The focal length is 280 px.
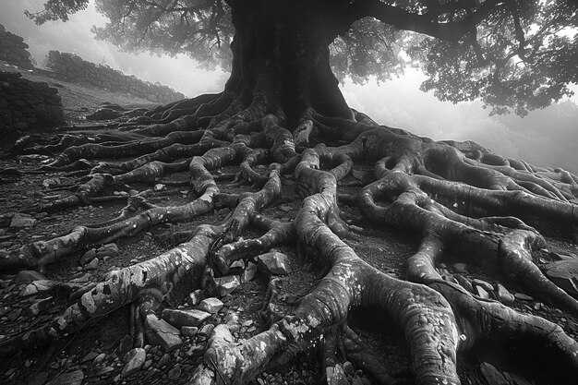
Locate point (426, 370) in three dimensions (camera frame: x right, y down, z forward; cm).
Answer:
(79, 102, 161)

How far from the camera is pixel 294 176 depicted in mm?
5004

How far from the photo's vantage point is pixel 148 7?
14.9 metres

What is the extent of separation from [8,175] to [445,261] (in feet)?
20.5

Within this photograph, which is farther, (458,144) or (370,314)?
(458,144)

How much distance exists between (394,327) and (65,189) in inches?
188

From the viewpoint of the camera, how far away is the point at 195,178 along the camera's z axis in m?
4.63

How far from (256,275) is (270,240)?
0.42 meters

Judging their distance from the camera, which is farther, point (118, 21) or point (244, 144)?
point (118, 21)

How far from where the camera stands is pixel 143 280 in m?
2.19

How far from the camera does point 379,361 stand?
1.85 meters

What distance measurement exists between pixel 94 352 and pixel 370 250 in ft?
8.57

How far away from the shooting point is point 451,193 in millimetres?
4246

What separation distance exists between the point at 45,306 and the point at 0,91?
6923 mm

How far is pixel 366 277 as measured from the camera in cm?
230

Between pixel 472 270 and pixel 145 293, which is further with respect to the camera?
pixel 472 270

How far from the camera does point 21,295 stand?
2172mm

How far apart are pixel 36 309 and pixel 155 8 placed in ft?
59.2

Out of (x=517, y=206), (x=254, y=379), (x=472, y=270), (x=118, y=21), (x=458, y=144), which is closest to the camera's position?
(x=254, y=379)

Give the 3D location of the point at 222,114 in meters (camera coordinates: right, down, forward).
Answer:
(-1.74, -2.05, 7.42)

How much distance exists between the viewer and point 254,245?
9.51ft

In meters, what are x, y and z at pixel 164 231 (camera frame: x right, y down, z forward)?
(-1.45, 0.45, 3.27)

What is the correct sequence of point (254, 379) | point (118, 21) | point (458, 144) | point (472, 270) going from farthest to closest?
1. point (118, 21)
2. point (458, 144)
3. point (472, 270)
4. point (254, 379)
